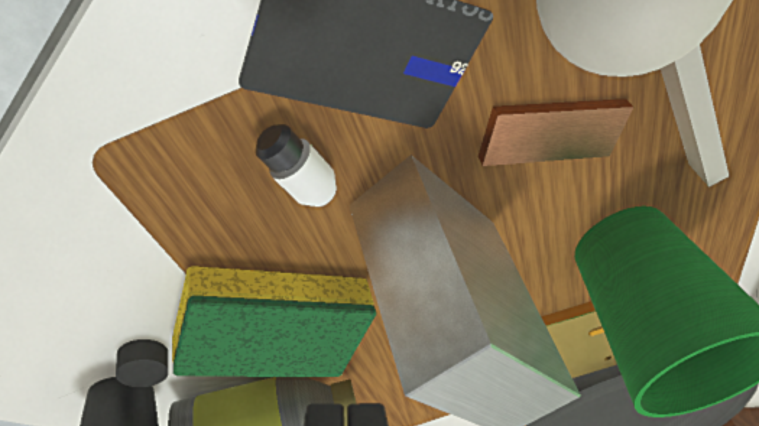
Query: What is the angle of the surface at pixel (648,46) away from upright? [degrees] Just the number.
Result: 70
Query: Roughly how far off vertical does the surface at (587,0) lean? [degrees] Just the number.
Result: 33
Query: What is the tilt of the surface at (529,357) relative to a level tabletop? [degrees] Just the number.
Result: 89
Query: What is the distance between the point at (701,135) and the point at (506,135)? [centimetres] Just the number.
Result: 9
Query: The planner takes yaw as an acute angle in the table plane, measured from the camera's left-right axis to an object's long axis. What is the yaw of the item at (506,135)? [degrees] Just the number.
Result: 7
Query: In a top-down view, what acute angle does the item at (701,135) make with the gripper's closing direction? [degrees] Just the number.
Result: 56
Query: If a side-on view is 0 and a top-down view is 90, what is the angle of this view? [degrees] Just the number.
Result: 44
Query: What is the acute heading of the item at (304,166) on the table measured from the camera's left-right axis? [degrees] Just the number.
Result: 61
